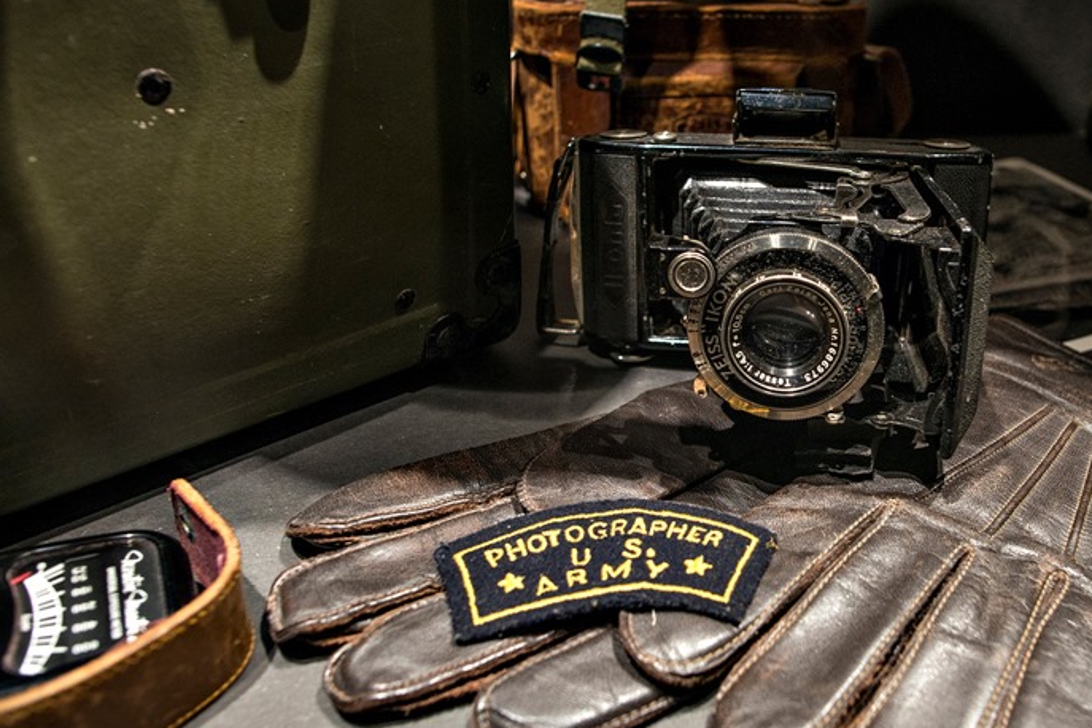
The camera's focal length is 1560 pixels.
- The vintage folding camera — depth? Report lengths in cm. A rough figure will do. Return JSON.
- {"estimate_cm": 47}
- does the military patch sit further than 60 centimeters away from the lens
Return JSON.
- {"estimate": false}
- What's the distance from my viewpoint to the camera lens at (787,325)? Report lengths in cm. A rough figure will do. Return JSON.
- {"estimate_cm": 48}
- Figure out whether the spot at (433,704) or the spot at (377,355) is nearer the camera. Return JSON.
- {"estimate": "spot at (433,704)"}
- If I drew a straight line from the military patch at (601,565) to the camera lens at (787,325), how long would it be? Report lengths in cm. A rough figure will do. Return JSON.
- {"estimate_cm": 10}
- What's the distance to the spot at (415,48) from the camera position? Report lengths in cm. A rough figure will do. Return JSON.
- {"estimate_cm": 50}
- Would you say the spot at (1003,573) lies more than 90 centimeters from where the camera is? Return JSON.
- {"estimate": false}
